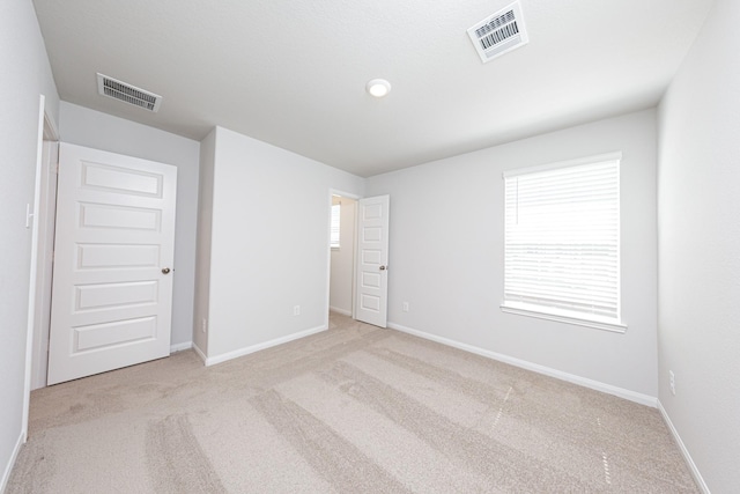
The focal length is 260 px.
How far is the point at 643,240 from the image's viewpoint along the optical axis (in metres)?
2.27

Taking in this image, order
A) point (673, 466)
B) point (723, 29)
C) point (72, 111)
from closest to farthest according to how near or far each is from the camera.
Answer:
point (723, 29) → point (673, 466) → point (72, 111)

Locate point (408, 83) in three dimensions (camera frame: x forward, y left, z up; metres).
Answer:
(2.01, -0.29, 1.24)

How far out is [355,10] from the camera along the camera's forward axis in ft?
4.66

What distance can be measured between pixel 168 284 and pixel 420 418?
287 cm

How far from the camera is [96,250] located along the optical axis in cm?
248

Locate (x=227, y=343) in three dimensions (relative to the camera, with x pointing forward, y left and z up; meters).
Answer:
(2.88, 1.55, -1.04)

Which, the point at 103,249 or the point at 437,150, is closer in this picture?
the point at 103,249

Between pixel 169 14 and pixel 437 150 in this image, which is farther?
pixel 437 150

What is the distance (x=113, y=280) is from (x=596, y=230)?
4.64 meters

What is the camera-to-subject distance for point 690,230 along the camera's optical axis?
1606mm

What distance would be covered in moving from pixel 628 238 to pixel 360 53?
2.69m

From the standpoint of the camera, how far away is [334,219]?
18.3 ft

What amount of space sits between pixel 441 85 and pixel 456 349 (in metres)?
2.88

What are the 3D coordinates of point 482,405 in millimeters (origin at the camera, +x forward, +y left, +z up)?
(2146, -914, -1284)

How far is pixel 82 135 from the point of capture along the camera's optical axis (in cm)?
251

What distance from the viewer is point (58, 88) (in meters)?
2.21

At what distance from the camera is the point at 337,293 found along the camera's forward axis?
530 cm

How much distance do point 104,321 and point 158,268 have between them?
2.05ft

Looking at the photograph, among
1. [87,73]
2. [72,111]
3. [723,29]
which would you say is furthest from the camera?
[72,111]

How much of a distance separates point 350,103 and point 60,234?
9.17ft

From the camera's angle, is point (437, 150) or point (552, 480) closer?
point (552, 480)

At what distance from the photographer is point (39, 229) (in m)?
2.19
